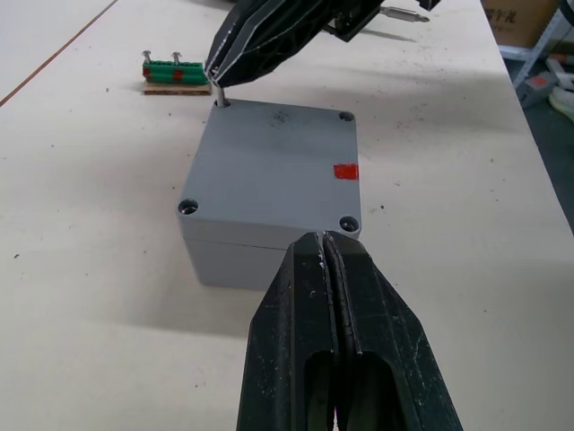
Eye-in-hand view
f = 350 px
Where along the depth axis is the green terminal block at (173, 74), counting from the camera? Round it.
About 10 inches.
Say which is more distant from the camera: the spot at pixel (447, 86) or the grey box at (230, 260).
The spot at pixel (447, 86).
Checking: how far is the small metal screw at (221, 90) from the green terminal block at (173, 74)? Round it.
About 5 inches.
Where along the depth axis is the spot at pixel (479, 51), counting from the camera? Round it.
About 14 inches.
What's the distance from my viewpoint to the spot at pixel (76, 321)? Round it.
About 6 inches.
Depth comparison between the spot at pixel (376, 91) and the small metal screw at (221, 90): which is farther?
The spot at pixel (376, 91).
